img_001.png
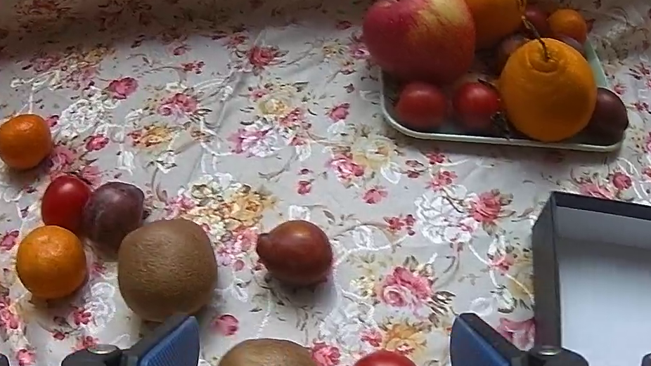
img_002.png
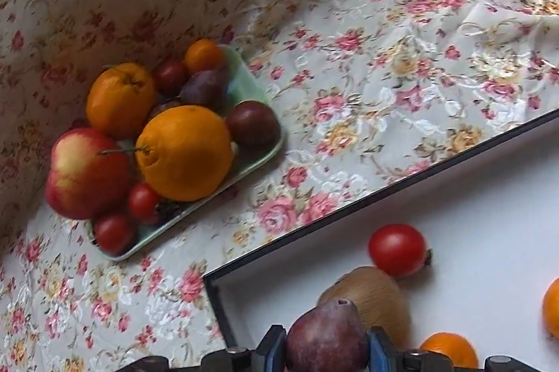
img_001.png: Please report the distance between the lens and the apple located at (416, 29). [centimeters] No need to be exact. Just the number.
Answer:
32
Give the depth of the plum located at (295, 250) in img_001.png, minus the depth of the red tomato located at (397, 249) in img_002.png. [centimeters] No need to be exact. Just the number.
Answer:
5
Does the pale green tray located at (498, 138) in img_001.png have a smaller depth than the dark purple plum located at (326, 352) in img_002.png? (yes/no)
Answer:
no
